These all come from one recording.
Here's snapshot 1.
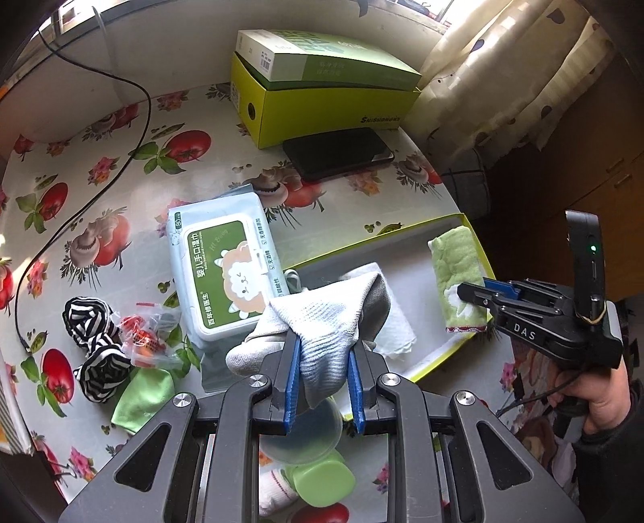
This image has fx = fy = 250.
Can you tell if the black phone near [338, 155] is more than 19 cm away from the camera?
yes
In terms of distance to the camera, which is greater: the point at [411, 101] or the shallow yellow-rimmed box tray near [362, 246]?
the point at [411, 101]
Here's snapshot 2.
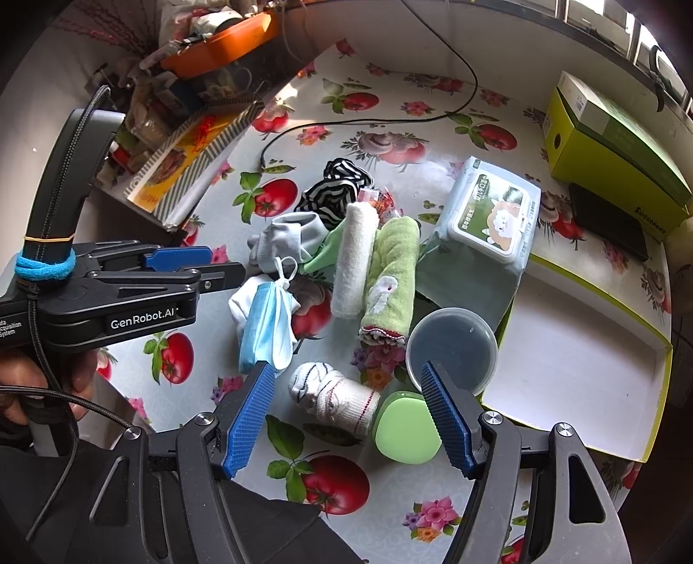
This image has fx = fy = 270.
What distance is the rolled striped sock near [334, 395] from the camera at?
roughly 20.1 cm
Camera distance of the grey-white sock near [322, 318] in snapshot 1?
roughly 10.8 cm
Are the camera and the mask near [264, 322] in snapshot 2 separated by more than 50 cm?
no
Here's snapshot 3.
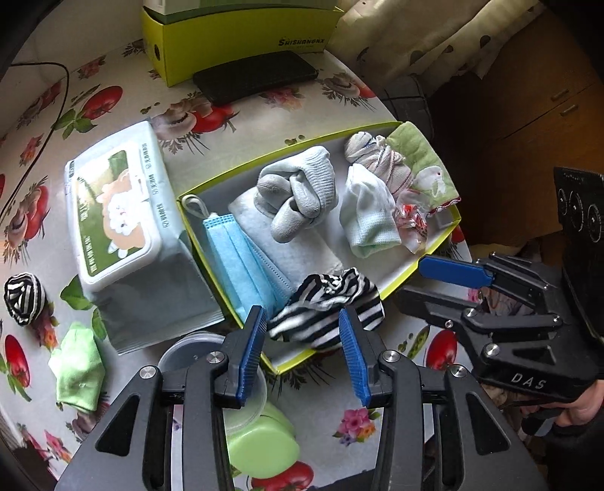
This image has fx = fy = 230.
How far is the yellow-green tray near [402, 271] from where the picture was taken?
roughly 22.1 cm
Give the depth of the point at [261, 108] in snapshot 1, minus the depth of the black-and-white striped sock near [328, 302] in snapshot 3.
8.6 cm
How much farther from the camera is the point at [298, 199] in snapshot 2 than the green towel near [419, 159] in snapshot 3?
10.3 cm
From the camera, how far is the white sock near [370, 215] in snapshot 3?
roughly 19.2 cm
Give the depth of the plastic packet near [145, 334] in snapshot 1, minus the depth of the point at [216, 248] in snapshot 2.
-15.9 cm
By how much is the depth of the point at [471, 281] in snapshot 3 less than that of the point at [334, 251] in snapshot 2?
11.8 cm
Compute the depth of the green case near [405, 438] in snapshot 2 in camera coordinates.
roughly 16.4 cm
